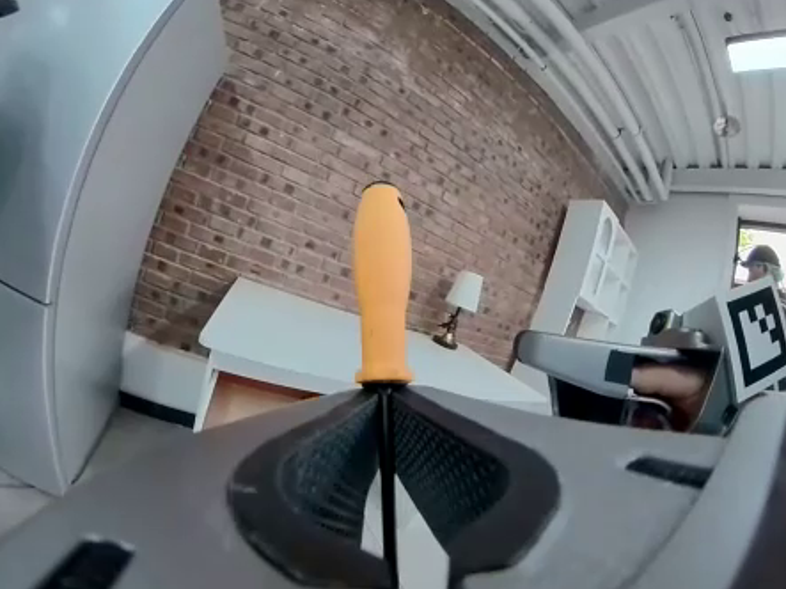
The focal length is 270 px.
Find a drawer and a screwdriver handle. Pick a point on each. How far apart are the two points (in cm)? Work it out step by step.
Drawer: at (251, 400), depth: about 65.3 cm
Screwdriver handle: at (380, 284), depth: about 10.8 cm
Difference across the image: about 52.6 cm
Depth difference = 65.3 - 10.8 = 54.5 cm
Total distance = sqrt(difference across the image^2 + depth difference^2) = sqrt(52.6^2 + 54.5^2) = 75.7 cm
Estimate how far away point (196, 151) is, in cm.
88.9
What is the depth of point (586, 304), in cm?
160.0
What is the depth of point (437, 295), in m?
1.407
